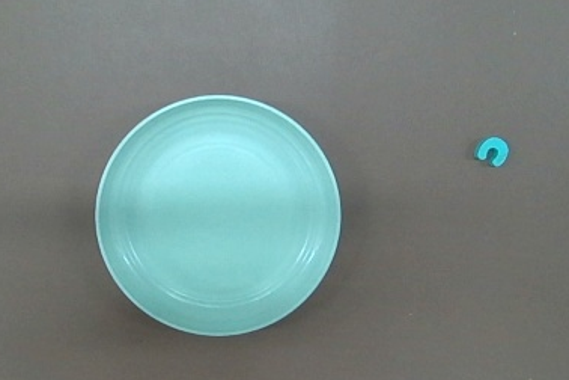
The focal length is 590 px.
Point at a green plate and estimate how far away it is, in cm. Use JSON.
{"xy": [217, 202], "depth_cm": 48.8}
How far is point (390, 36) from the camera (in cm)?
46.0
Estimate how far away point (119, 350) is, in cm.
52.5
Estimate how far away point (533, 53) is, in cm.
46.3
